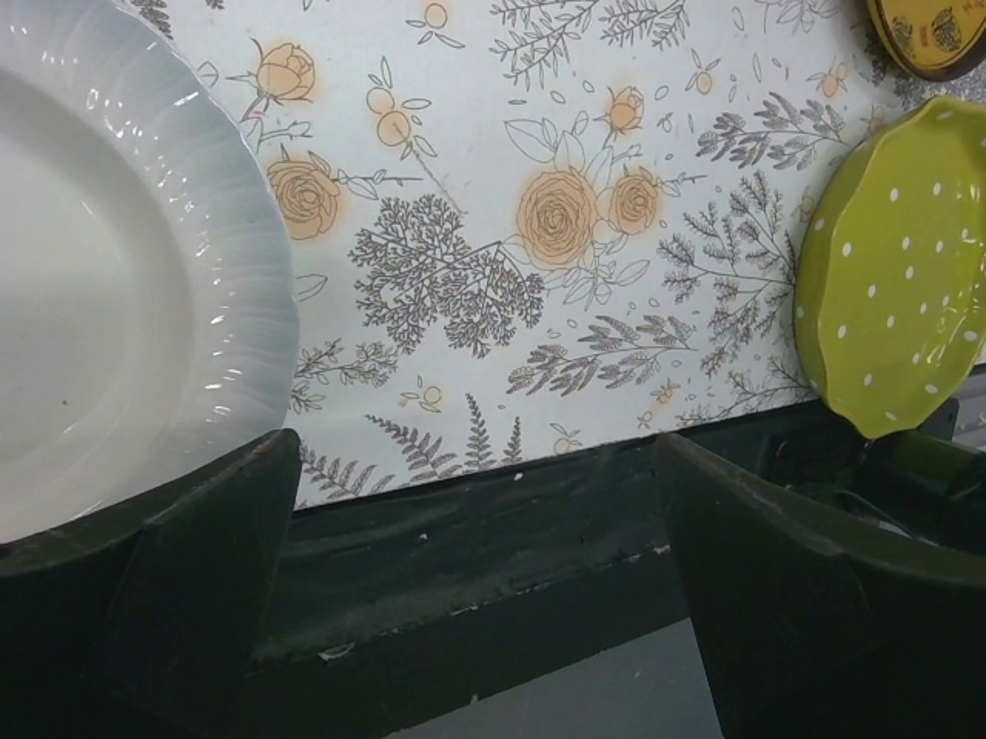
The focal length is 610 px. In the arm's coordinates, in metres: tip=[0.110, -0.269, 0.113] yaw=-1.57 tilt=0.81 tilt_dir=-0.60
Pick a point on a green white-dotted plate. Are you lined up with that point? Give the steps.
Green white-dotted plate: at (891, 285)
Going straight down, the gripper lands at: (351, 371)
Error right in the picture ≈ 0.326 m
Error up in the picture ≈ 0.020 m
Picture right, in the arm's axes = (cos(yaw), sin(yaw)) = (cos(-1.57), sin(-1.57)) = (0.001, -1.000)
Picture up, in the arm's axes = (-sin(yaw), cos(yaw)) = (1.000, 0.001)
Move = error right · picture right + error up · picture up = 0.326 · (0.001, -1.000) + 0.020 · (1.000, 0.001) = (0.020, -0.326) m
Target = tip + move = (0.110, -0.269) + (0.020, -0.326) = (0.130, -0.595) m
Length of the move = √(0.020² + (-0.326)²) = 0.327 m
Lined up (within 0.02 m)? 0.327 ≥ 0.02, so no
